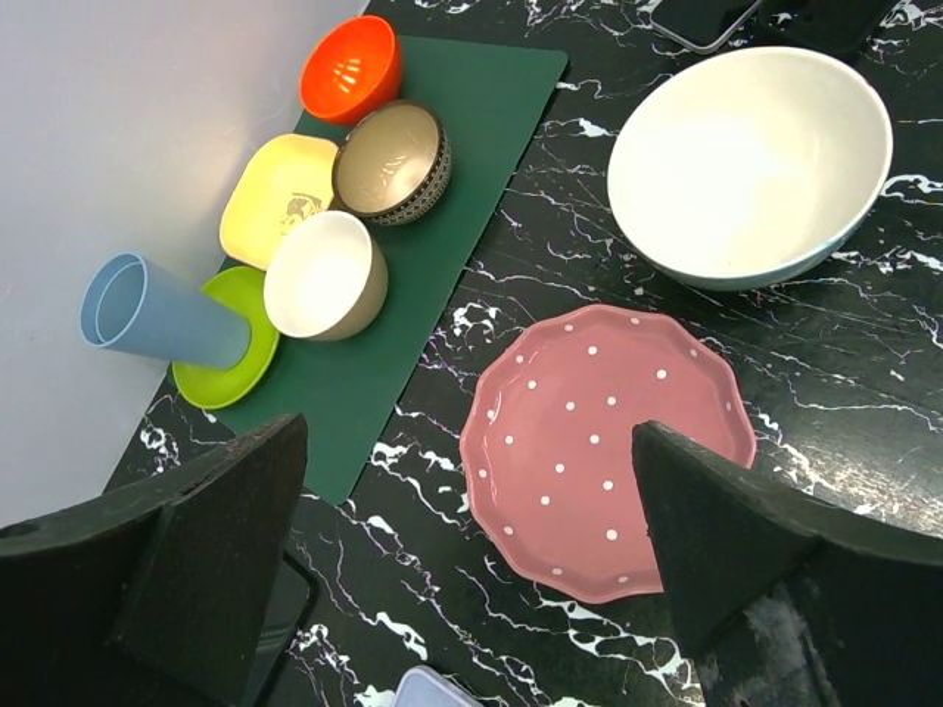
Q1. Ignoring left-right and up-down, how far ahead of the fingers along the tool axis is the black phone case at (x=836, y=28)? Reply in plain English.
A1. Depth-wise, along the approach, the black phone case lies in front of the fingers by 36.5 centimeters.

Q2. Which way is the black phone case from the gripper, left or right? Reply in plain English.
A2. Relative to the gripper, the black phone case is on the right.

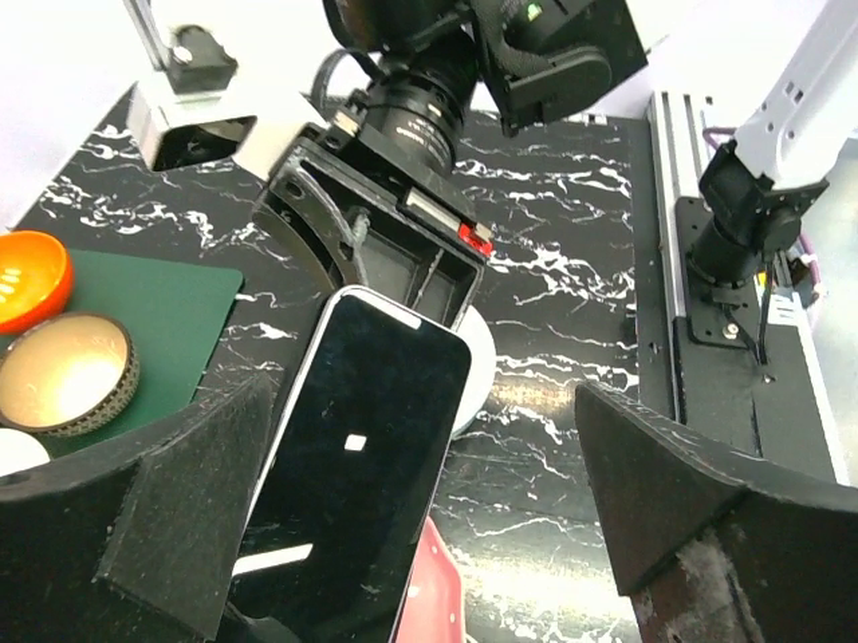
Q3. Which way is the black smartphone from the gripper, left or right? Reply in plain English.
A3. Relative to the gripper, the black smartphone is on the left.

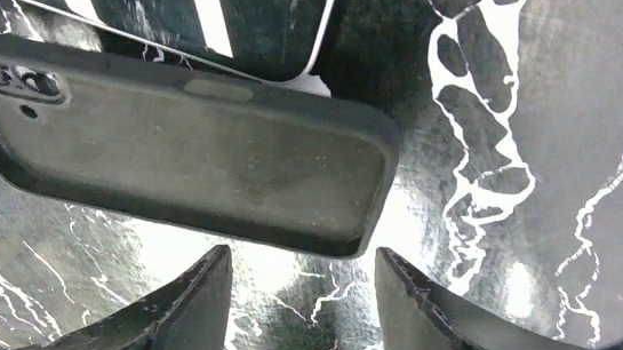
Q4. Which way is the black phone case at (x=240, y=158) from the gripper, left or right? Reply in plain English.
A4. Relative to the gripper, the black phone case is on the left.

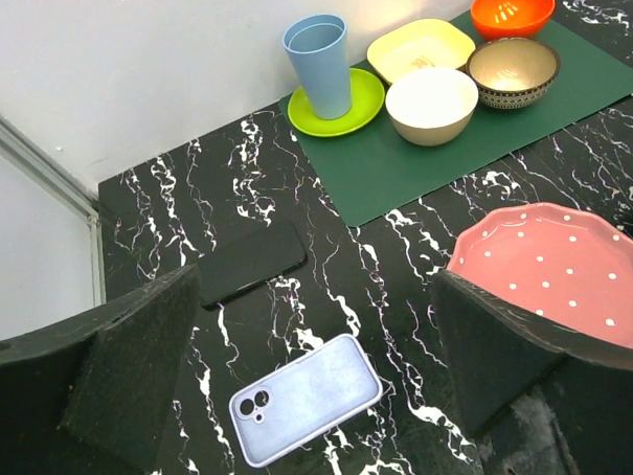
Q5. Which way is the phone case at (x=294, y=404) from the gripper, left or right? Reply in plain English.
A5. Relative to the gripper, the phone case at (x=294, y=404) is on the left.

